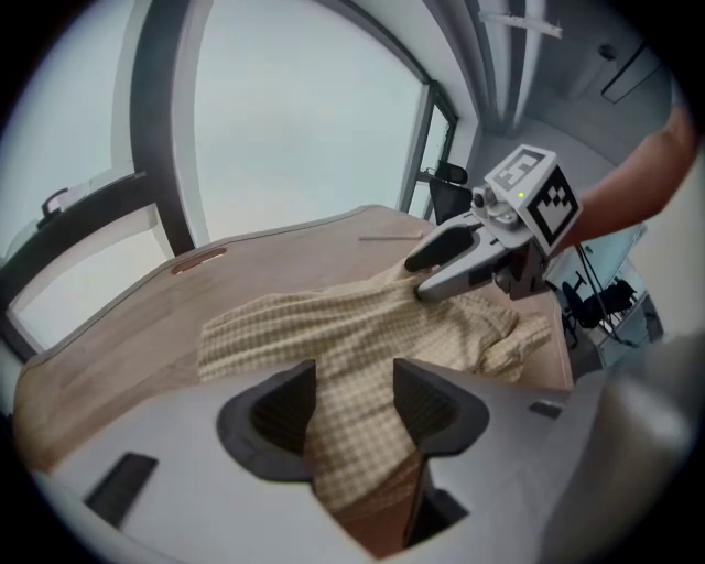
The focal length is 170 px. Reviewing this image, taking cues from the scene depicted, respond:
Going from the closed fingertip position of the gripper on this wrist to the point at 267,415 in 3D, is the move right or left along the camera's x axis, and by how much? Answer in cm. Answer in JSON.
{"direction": "left", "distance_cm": 4.0}

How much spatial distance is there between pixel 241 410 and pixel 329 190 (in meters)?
1.02

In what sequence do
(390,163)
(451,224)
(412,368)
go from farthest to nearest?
(390,163), (451,224), (412,368)

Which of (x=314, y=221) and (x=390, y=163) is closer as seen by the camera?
(x=314, y=221)

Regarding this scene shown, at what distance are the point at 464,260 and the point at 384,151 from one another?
129.5cm

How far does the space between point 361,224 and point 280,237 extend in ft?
0.78

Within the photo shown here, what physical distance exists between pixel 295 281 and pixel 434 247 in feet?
0.69

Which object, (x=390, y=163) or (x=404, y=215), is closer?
(x=404, y=215)

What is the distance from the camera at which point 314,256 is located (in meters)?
0.31

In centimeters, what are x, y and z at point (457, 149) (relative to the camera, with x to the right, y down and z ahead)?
(133.4, -168.8, 158.8)

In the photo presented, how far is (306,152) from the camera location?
65.6cm

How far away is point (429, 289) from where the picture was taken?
0.16m

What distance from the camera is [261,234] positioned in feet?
1.18

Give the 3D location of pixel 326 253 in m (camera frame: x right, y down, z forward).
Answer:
(-0.054, -0.053, 0.324)

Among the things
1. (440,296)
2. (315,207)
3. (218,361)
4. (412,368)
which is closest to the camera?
(412,368)

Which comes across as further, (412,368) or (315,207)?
(315,207)

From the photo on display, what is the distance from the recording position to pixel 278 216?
28.72 inches

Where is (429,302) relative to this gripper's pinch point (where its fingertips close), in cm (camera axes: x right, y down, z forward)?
(8.2, -2.7, 7.7)

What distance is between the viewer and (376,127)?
2.789ft

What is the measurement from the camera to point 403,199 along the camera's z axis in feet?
4.86

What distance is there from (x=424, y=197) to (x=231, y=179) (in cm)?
220.8

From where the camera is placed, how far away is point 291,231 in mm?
387

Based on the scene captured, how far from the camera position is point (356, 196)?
1071 millimetres

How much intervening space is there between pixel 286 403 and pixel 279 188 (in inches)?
32.38

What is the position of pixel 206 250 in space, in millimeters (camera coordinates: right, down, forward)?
(-316, -64, 285)

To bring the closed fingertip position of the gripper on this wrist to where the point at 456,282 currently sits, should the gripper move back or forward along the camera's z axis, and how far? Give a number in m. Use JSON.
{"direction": "forward", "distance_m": 0.037}

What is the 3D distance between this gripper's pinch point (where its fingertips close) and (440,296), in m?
0.11
